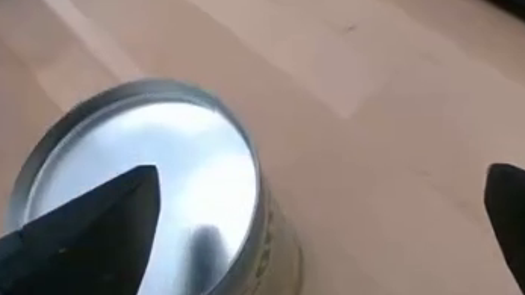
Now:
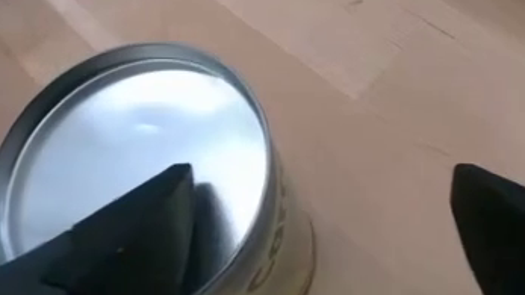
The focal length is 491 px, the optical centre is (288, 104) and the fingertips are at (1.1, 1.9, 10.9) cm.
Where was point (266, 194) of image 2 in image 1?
[255, 219]
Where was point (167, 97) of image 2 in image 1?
[170, 127]
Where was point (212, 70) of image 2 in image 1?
[207, 103]
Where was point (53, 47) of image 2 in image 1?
[68, 63]
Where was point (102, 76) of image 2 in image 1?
[114, 106]
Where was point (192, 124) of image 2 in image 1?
[192, 151]
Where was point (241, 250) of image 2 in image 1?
[229, 271]
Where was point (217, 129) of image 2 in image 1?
[212, 156]
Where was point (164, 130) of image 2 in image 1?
[168, 156]
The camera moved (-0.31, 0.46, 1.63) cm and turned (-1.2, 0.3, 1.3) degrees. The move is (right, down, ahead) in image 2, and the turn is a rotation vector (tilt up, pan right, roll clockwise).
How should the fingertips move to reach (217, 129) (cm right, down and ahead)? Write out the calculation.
Match in image 1: (212, 156)
Lens distortion: small, but the shift is too small to rely on once the turn is undone
Estimated depth ≈ 11.4 cm
Right of the camera = (x − centre x) × depth ÷ focal length = (217 − 288) × 11.4 ÷ 491 = -1.6 cm
Down from the camera = (y − centre y) × depth ÷ focal length = (129 − 104) × 11.4 ÷ 491 = 0.6 cm
Offset = (right, down, depth) − fingertips = (-1.6, 0.6, 11.4) − (1.1, 1.9, 10.9) = (-2.7, -1.3, 0.5) cm
Between the fingers? maybe
